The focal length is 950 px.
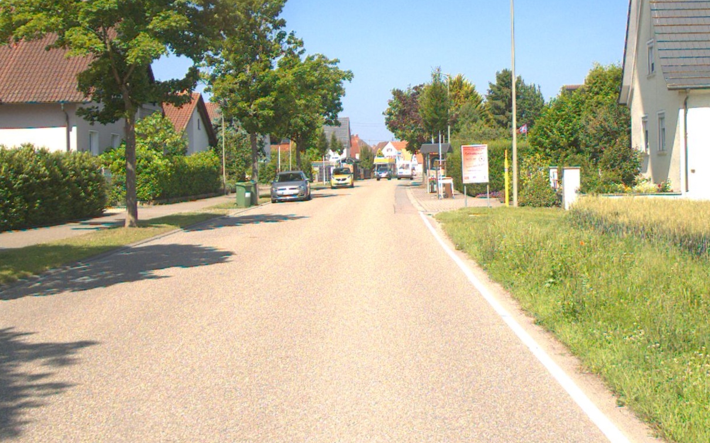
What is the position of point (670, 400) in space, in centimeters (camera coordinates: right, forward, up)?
(198, 595, -107)

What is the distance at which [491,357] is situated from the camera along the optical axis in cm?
786

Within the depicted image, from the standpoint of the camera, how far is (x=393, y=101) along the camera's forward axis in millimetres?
77208

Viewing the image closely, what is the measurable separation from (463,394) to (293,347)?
206 centimetres

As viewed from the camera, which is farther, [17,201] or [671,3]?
[671,3]

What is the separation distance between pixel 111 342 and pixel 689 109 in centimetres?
2774

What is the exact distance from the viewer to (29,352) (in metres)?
8.45

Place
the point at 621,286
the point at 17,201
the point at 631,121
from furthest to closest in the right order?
1. the point at 631,121
2. the point at 17,201
3. the point at 621,286

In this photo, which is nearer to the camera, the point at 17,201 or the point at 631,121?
the point at 17,201

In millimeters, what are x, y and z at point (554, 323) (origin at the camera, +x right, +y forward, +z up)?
(1923, 9117, -935)

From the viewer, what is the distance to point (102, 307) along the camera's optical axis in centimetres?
1113

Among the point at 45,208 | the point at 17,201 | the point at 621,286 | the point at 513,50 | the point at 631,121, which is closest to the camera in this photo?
the point at 621,286

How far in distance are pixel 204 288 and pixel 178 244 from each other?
9125 millimetres

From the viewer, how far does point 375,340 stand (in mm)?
8501

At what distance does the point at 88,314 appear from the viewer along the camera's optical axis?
10549 mm

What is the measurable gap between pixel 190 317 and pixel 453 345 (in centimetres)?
297

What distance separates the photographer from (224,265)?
613 inches

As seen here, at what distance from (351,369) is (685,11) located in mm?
30334

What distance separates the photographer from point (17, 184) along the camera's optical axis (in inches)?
1044

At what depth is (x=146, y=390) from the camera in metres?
6.73

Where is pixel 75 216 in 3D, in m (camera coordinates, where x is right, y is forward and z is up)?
(-9.36, 32.28, 0.16)

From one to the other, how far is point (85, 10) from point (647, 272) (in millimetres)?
16573

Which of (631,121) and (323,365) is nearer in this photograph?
(323,365)
